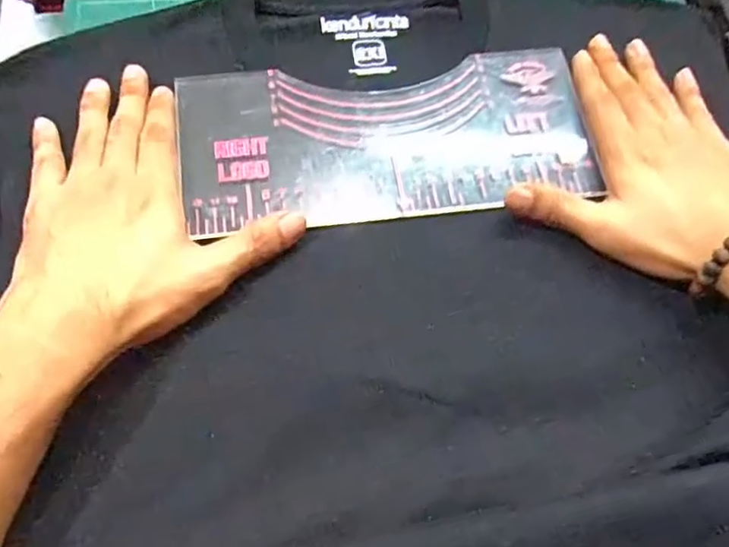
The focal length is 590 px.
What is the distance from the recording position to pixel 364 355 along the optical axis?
1.147 feet

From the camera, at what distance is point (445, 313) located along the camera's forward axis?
0.356 meters

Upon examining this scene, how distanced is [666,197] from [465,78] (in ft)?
0.481

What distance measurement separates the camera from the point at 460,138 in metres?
0.371

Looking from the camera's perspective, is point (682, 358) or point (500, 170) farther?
point (500, 170)

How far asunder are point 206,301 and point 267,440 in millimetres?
87

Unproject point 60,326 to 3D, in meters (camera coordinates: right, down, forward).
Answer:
(-0.134, 0.023, 0.261)

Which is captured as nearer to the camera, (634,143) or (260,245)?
(260,245)

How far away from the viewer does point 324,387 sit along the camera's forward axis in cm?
34.4

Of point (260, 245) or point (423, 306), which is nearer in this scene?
point (260, 245)

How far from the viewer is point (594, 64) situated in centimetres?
39.2

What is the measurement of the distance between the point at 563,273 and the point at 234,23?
0.886 ft

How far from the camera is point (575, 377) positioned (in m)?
0.341

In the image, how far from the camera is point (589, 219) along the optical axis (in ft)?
1.108

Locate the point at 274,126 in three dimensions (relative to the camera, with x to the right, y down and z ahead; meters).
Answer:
(-0.056, -0.091, 0.367)

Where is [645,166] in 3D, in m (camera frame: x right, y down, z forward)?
(0.163, -0.062, 0.342)

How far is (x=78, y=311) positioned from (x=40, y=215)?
69 millimetres

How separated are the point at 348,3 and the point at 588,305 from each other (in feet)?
0.848

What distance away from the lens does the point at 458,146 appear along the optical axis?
368mm

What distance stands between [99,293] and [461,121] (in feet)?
0.775

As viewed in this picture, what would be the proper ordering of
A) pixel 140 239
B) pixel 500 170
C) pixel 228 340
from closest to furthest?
pixel 140 239 → pixel 228 340 → pixel 500 170

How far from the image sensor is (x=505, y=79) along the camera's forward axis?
15.42 inches

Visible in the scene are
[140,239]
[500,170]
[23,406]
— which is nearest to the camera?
[23,406]
